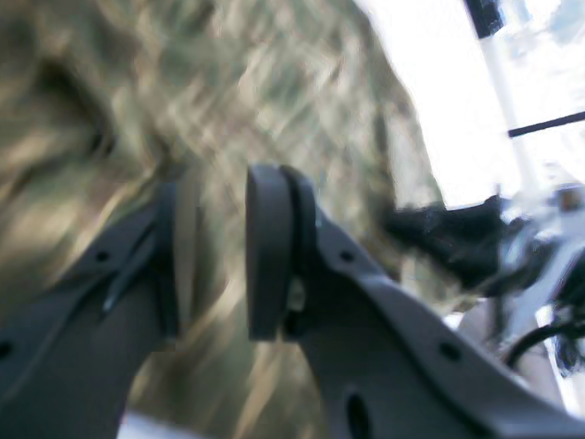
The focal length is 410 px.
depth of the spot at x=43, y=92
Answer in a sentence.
The depth of the spot at x=43, y=92 is 7.1 inches.
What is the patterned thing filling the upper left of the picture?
Crumpled camouflage-patterned fabric
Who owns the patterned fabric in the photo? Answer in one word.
Unknown
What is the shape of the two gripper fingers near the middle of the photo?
Long and narrow, with rounded tips
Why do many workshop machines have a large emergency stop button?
It lets someone shut the machine down quickly if something goes wrong.
